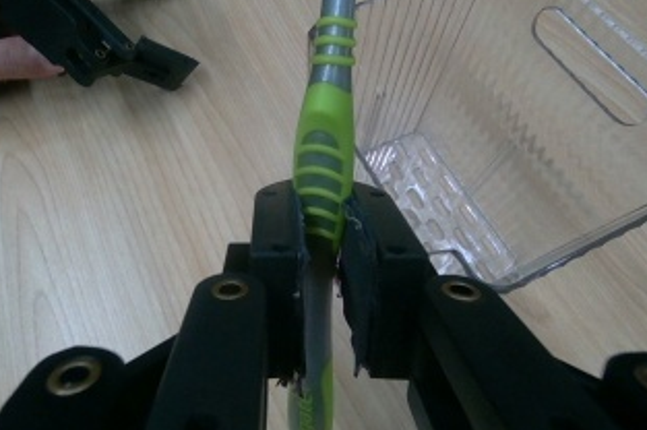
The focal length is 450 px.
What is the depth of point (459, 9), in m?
0.190
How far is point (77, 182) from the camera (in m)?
0.252
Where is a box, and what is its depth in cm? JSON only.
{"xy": [534, 129], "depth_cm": 19.2}
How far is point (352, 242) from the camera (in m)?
0.091
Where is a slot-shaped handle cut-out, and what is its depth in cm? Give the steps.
Pixel: (598, 73)
Edges: (539, 14), (644, 119)
Size in pixels = √((644 − 539)² + (119 − 14)²) = 148 px
Actual size ≈ 5.5 cm
Distance = focal length × actual size ÷ size in pixels = 450 × 5.5 ÷ 148 = 16.7 cm
